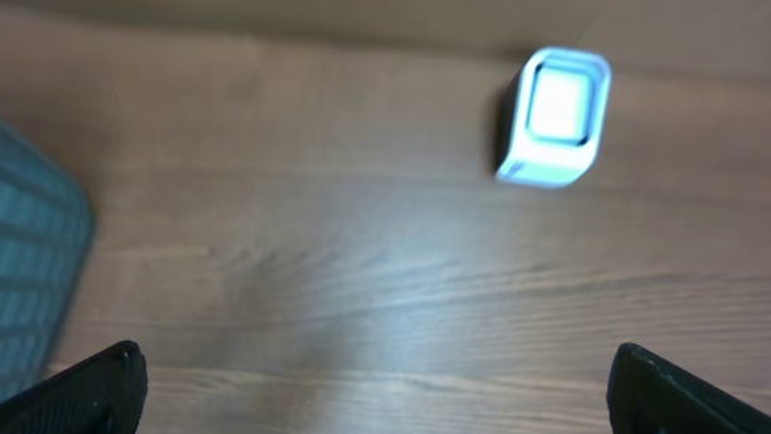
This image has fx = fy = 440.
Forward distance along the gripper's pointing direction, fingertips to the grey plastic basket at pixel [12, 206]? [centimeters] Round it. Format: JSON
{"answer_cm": 21}
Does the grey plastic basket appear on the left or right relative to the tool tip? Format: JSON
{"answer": "left"}
